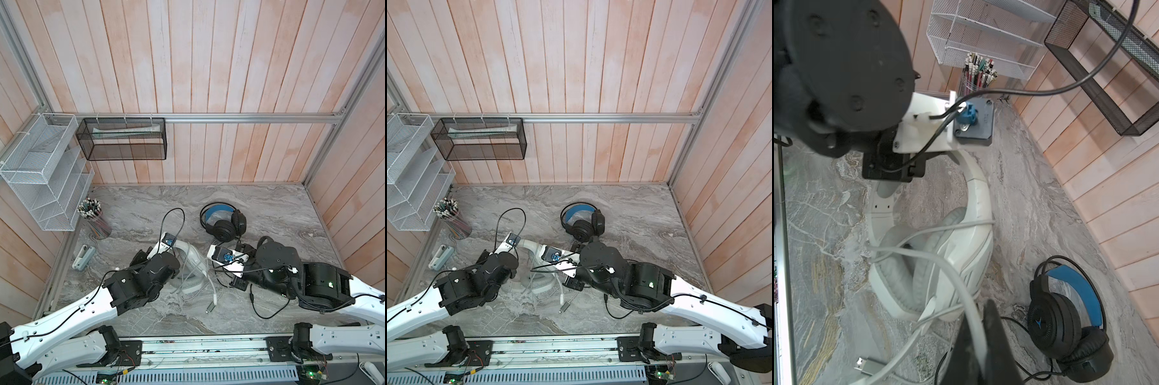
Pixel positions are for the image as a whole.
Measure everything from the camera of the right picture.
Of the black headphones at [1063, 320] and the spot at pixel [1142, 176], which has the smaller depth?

The black headphones at [1063, 320], by the look of it.

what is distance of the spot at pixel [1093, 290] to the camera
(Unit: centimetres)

Close to 49.4 cm.

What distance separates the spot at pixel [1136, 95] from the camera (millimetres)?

I'd estimate 533 mm.

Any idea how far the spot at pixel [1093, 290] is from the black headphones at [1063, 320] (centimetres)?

Roughly 19.3 cm in a straight line.

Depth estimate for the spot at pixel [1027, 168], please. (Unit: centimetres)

Looks like 68.2 cm.

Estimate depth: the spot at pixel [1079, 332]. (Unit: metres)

Around 0.360 m.

